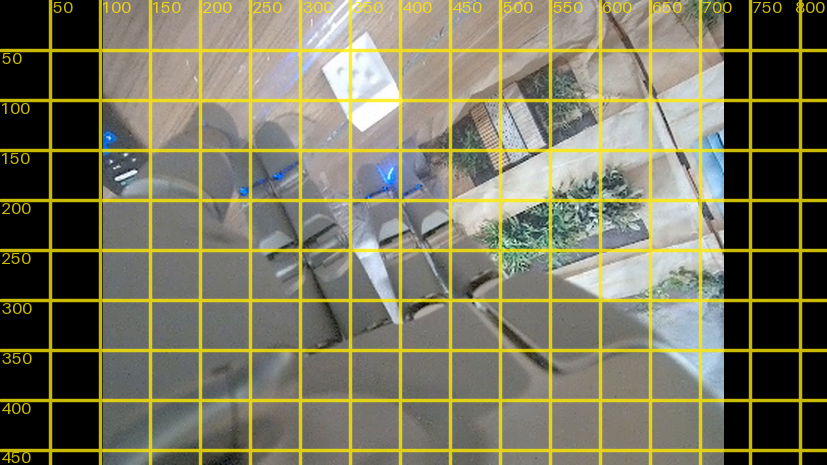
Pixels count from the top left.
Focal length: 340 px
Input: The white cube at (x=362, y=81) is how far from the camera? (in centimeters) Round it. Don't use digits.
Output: Thirty-one centimetres.
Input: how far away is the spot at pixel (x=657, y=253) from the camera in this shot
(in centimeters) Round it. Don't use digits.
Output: Fifty-nine centimetres.
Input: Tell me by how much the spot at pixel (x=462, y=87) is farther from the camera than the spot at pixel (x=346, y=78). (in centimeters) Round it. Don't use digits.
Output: Thirty-two centimetres.
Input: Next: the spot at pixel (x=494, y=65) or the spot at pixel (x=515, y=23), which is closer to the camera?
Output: The spot at pixel (x=515, y=23).
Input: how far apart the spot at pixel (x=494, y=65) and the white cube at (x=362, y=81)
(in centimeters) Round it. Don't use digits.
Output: Thirty-nine centimetres.
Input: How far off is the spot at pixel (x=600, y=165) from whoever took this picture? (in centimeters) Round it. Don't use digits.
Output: Sixty centimetres.
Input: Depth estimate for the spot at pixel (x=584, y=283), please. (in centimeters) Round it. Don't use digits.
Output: Sixty-three centimetres.
